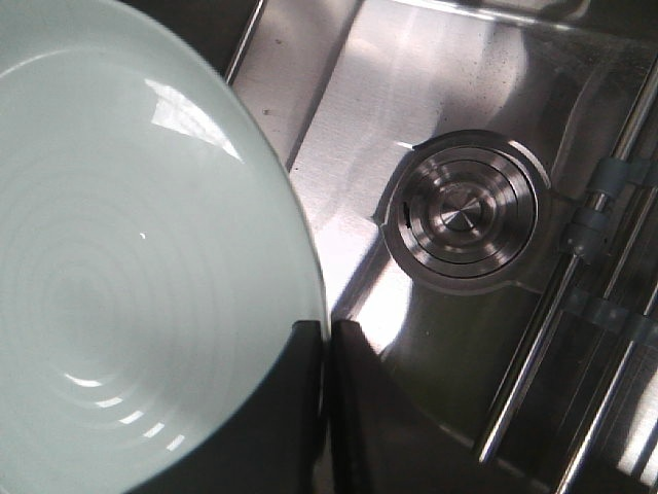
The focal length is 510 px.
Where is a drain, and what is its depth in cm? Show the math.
Pixel: (463, 208)
Endpoints: (434, 284), (492, 133)
Apparent span = √((492 − 434)² + (284 − 133)²) = 162 px
Physical span ≈ 12.8 cm
Distance from the camera = focal length × physical span / apparent span = 510 × 12.8 / 162 = 40.3 cm
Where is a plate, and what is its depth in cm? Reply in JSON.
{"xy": [158, 262], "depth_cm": 15.7}
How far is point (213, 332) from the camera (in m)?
0.15
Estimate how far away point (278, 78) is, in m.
0.48
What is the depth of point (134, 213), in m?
0.16
